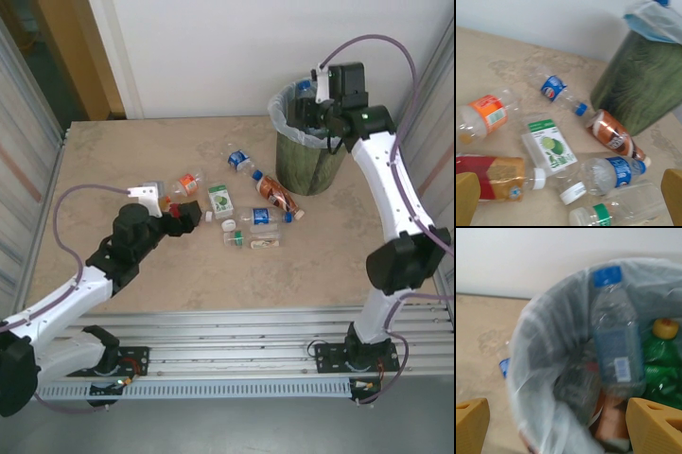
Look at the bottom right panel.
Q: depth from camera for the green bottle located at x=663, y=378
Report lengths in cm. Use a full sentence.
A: From where the picture was taken, the green bottle located at x=663, y=378 is about 24.7 cm away.
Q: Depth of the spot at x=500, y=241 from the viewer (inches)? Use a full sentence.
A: The spot at x=500, y=241 has a depth from the camera of 16.4 in.
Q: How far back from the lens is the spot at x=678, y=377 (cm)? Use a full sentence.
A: The range from the camera to the spot at x=678, y=377 is 24.4 cm.
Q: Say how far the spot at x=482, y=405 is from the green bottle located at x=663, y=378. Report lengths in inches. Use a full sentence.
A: The green bottle located at x=663, y=378 lies at a distance from the spot at x=482, y=405 of about 9.0 in.
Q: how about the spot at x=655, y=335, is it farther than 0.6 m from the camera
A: No
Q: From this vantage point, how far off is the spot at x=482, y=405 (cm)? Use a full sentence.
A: The z-distance from the camera to the spot at x=482, y=405 is 8.5 cm.
